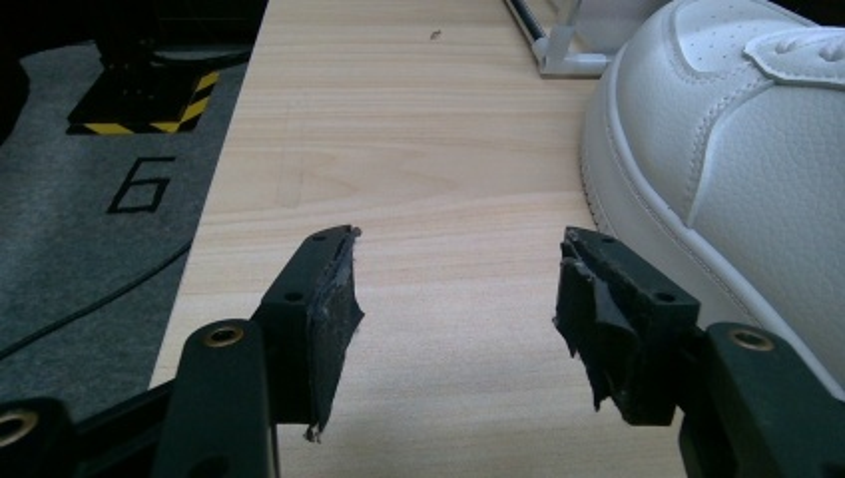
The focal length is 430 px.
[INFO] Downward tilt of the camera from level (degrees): 49
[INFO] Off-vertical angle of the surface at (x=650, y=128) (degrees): 24
